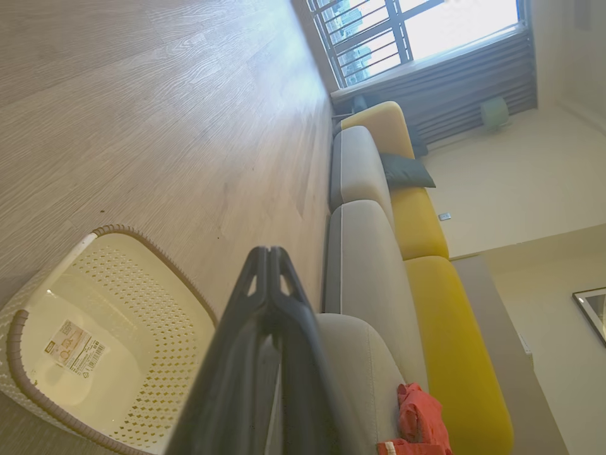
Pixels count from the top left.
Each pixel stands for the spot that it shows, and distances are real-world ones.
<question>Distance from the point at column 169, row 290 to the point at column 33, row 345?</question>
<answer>19.5 cm</answer>
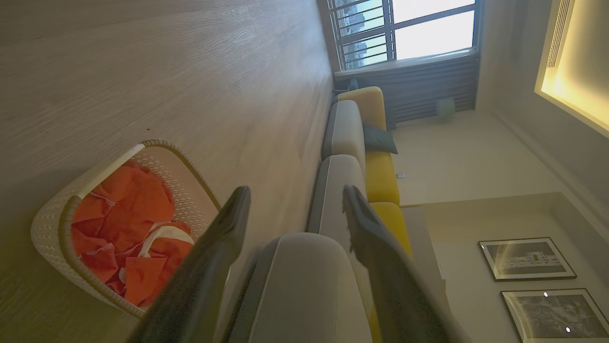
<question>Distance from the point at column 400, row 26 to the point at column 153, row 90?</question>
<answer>429.3 cm</answer>
